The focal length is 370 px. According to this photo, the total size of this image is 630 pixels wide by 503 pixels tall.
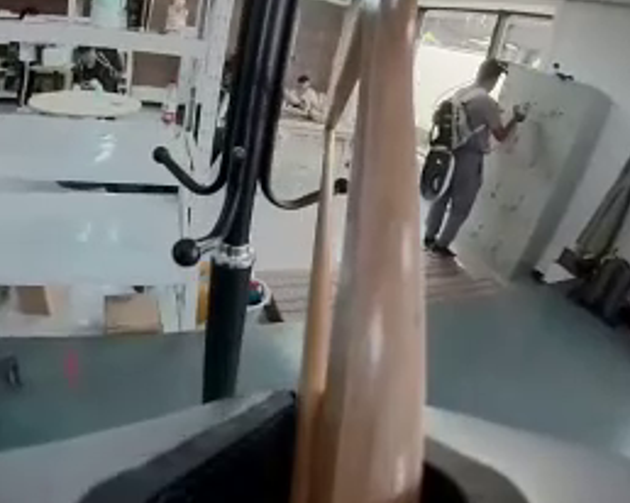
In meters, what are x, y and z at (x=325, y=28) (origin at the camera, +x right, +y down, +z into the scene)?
(0.151, -2.797, 4.140)

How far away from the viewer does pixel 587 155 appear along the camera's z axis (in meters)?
2.781

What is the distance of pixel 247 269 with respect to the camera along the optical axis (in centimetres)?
42.7

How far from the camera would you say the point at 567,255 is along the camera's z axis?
3042 millimetres

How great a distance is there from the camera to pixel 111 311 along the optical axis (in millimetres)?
1560

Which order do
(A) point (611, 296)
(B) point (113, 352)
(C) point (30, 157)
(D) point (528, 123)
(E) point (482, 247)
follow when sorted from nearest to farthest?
1. (C) point (30, 157)
2. (B) point (113, 352)
3. (A) point (611, 296)
4. (D) point (528, 123)
5. (E) point (482, 247)

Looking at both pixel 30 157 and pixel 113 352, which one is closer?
pixel 30 157

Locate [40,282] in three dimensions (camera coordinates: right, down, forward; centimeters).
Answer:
(-103.8, 13.5, 121.0)

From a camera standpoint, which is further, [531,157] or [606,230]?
[531,157]

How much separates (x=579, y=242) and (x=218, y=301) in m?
3.407

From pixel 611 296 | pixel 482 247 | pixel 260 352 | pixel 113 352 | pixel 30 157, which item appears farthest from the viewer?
pixel 482 247

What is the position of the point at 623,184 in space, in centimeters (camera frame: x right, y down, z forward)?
(244.9, -47.8, 240.9)

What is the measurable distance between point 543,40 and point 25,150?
4.611 meters

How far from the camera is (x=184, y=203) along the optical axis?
1.750m

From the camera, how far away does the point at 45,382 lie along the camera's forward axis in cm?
116.3

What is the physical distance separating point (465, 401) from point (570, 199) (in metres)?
2.457

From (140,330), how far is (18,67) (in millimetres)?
5360

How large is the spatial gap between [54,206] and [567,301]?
3.537 m

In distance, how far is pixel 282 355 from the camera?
1623 millimetres

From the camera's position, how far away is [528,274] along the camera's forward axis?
11.155ft

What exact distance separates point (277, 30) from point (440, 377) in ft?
5.899

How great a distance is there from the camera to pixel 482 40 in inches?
157.23
